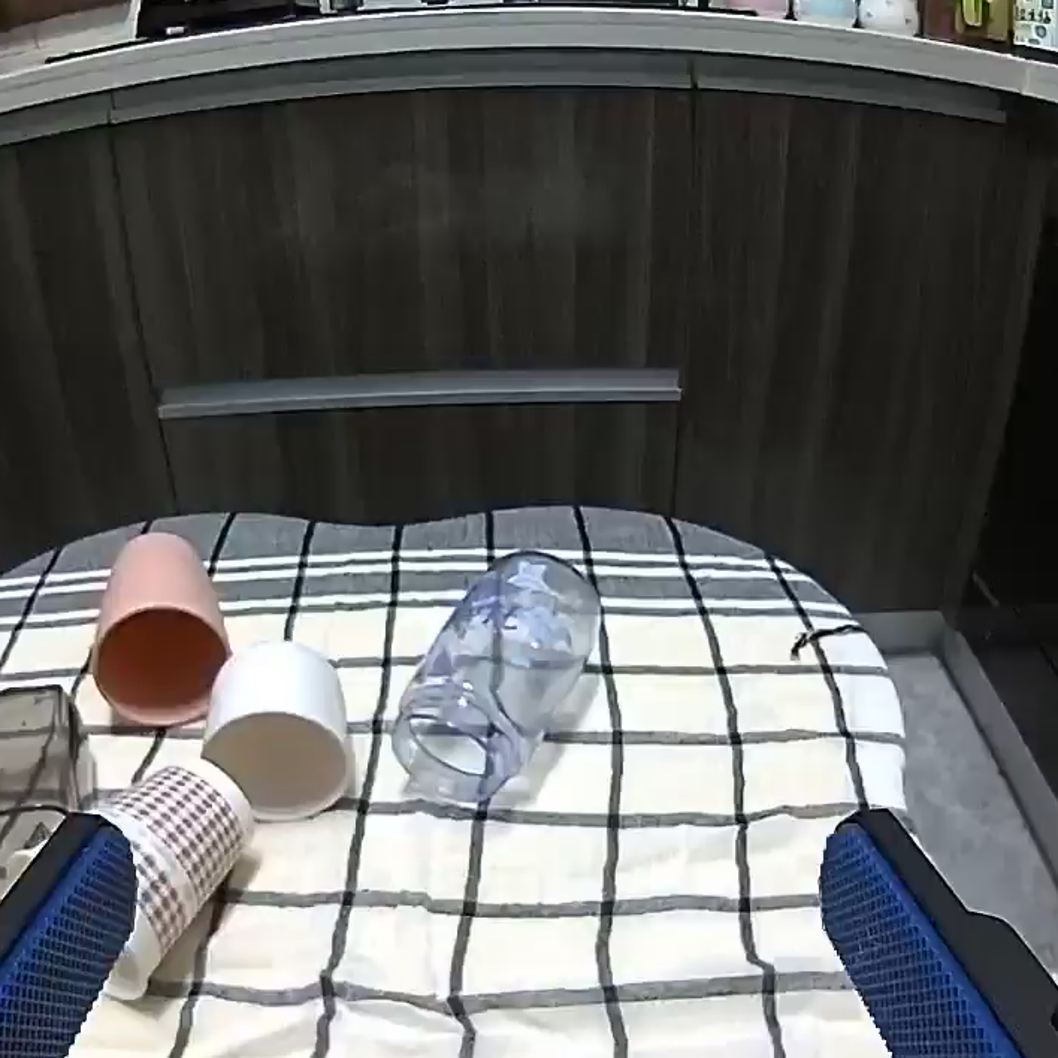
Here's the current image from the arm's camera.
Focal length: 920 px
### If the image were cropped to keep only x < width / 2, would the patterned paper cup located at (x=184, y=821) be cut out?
No

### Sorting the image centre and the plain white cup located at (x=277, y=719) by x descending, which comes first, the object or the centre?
The centre

